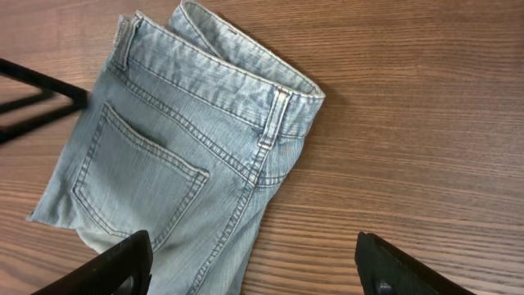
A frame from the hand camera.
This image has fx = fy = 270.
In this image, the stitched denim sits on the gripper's left.
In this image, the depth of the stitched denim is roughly 24.9 cm.
